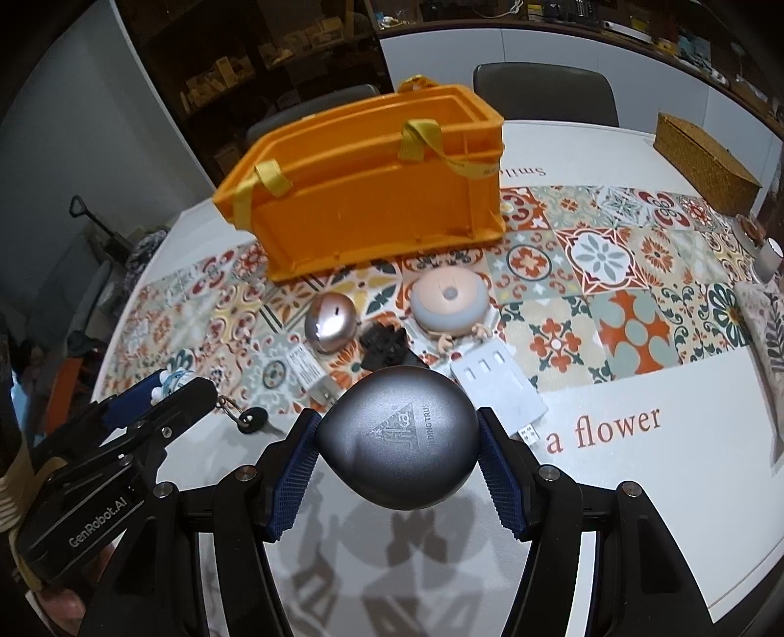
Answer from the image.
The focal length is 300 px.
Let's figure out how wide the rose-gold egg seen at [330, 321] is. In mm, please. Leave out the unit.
53
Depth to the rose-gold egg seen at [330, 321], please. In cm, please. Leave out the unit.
27.5
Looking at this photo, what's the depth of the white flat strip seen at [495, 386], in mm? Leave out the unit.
221
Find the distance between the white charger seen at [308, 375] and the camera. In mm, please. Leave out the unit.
241
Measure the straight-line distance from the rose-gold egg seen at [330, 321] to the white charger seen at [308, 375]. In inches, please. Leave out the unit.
2.3
